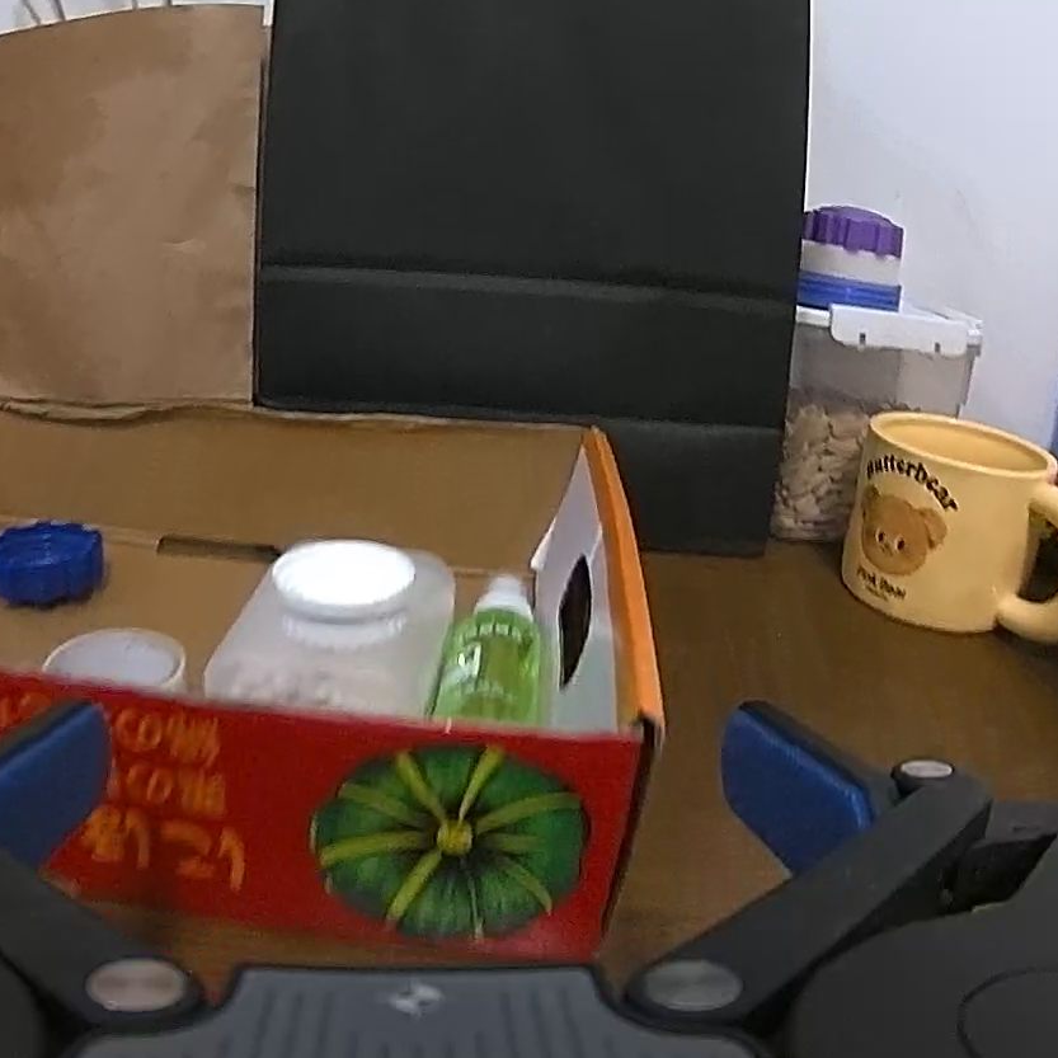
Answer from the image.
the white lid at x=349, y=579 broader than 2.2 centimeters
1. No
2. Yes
2
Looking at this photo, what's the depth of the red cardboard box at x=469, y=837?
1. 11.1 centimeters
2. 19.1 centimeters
2
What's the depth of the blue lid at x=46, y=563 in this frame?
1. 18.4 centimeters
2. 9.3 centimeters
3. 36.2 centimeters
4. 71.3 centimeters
3
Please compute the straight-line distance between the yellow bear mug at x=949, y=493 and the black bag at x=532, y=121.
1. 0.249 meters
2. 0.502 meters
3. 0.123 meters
1
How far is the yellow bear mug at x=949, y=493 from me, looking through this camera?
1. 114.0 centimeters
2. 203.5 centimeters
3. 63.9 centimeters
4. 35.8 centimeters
4
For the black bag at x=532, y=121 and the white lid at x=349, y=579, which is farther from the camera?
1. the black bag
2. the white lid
1
